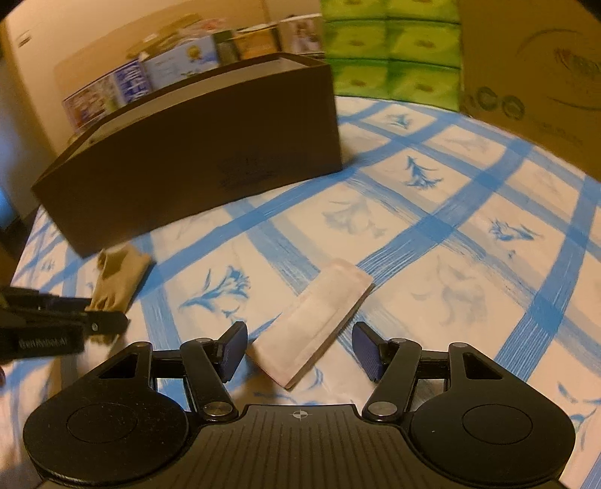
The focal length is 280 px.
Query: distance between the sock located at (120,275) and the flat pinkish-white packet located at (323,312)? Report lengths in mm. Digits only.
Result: 186
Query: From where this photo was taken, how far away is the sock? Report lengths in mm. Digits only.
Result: 216
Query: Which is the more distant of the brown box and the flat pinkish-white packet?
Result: brown box
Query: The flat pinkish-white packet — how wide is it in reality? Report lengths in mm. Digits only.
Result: 31
